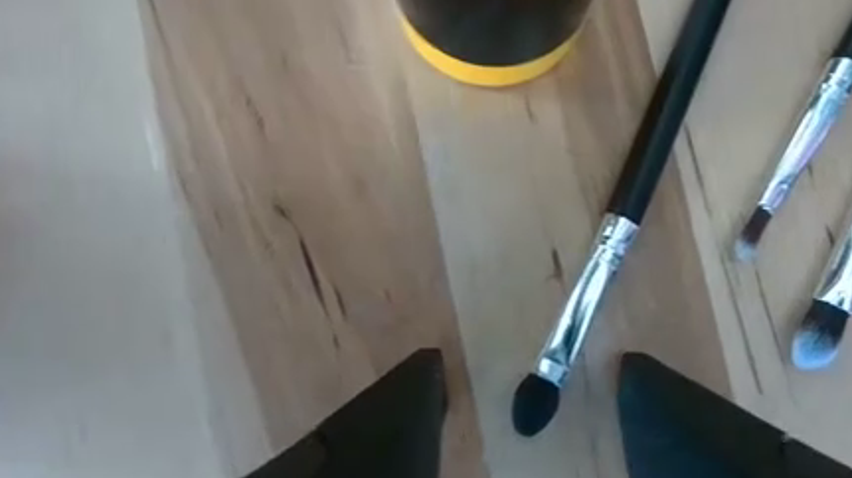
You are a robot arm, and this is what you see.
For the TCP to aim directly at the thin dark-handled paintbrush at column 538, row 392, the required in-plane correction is 0.1cm right and 0.2cm up.
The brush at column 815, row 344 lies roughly 4.8cm from the fingertips.
